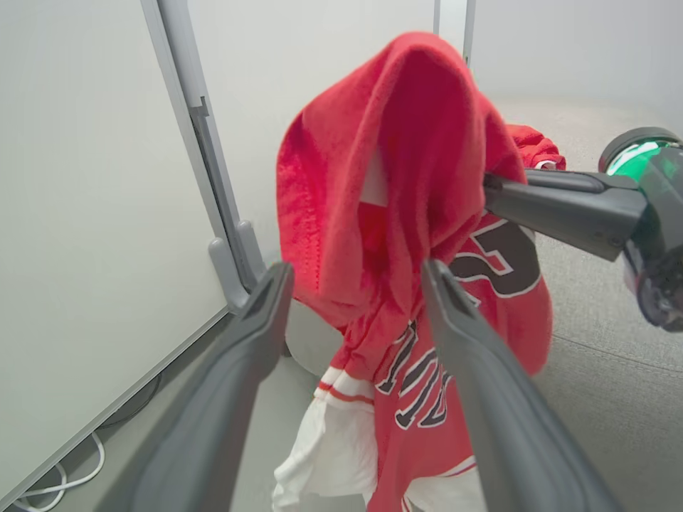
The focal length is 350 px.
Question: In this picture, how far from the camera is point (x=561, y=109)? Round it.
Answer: 85 cm

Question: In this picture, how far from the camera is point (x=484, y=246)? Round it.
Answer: 16 cm

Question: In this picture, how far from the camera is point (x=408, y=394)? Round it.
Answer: 19 cm

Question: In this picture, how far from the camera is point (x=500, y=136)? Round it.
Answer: 13 cm

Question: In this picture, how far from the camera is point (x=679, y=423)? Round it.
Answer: 27 cm

